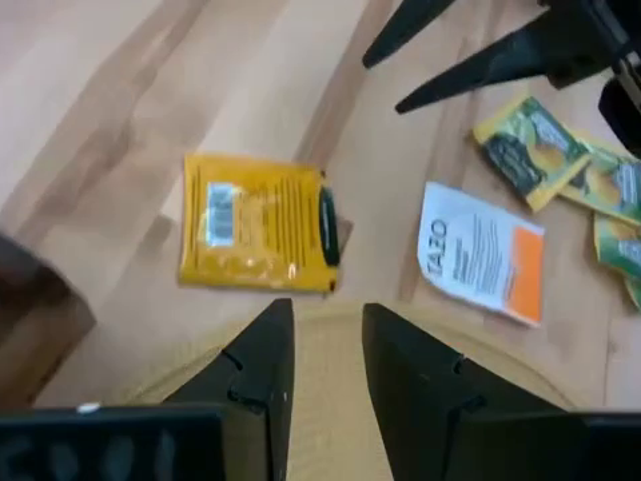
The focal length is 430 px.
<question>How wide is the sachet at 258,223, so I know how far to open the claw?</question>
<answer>8.4 centimeters</answer>
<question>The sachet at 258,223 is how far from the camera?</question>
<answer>20.3 centimeters</answer>
